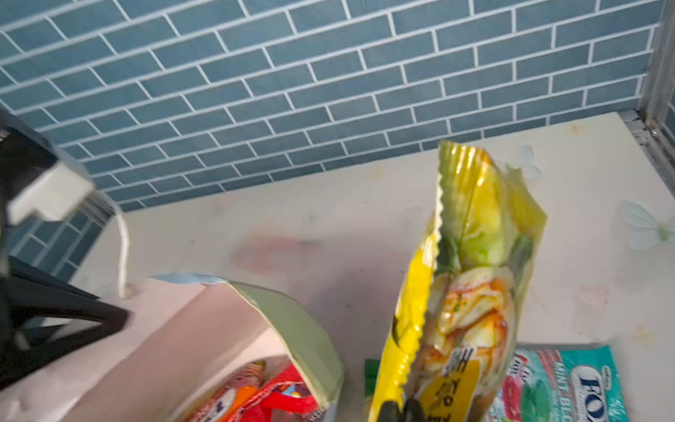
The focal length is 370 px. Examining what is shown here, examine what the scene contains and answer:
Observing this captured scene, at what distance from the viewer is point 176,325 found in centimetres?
33.1

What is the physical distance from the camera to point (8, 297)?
0.23 metres

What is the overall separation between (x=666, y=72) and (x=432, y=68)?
0.39 m

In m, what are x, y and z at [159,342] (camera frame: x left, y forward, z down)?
(0.142, 0.330, 0.101)

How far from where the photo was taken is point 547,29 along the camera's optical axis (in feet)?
1.77

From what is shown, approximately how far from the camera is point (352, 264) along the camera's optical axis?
0.61 metres

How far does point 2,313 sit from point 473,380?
0.784 ft

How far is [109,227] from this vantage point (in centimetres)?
94.4

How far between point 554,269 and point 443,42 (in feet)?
1.24

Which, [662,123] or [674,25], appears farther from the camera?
[662,123]

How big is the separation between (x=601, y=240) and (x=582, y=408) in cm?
23.2

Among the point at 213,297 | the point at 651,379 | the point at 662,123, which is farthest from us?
the point at 662,123

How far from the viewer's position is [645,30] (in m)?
0.51

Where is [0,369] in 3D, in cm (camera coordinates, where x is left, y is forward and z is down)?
(18.7, 24.3, 8.4)

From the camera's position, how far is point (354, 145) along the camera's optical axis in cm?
76.6

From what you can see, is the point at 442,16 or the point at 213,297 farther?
the point at 442,16

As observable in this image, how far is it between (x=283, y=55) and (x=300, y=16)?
0.236 feet

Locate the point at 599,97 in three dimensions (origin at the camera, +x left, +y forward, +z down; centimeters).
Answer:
(-48.4, 60.7, -19.6)

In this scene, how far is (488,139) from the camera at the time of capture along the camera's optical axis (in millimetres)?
671

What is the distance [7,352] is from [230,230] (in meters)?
0.53

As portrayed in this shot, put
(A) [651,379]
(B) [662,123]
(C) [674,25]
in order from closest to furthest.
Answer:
(A) [651,379] < (C) [674,25] < (B) [662,123]

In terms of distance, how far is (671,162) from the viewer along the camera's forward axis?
0.53 meters
